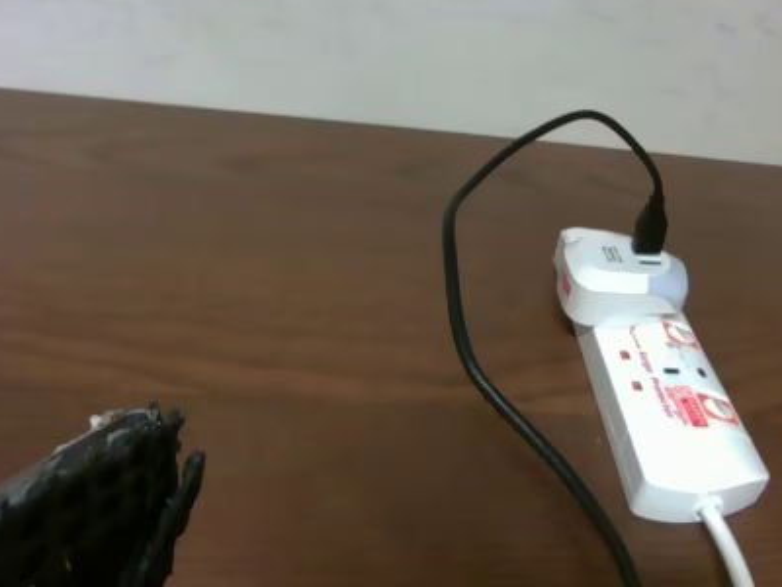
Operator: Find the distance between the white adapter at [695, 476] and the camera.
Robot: 26.7 centimeters
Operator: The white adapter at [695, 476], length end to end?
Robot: 16.2 centimeters
